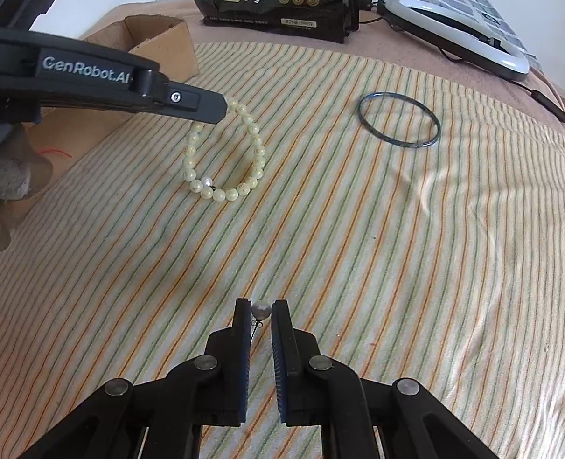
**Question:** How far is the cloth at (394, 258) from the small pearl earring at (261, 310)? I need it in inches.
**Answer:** 3.1 in.

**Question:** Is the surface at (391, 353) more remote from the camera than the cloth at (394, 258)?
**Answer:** Nope.

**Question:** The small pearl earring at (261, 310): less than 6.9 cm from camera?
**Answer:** Nope.

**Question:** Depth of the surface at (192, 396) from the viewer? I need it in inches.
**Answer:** 2.4 in.

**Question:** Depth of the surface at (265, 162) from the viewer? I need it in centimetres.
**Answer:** 18.7 cm.

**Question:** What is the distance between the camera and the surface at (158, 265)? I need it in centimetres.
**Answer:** 15.7 cm.

